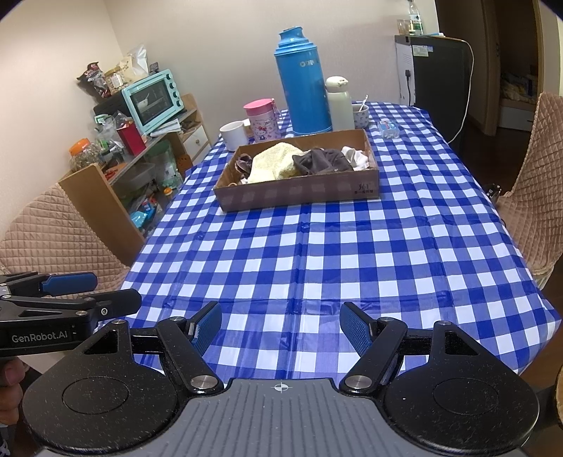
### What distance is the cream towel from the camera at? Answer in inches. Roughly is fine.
~23 inches.

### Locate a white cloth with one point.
(357,156)

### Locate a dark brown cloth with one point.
(322,160)

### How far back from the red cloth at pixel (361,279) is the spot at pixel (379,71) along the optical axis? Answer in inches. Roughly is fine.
The camera can't see the red cloth from here.

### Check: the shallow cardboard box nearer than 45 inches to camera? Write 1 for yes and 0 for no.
1

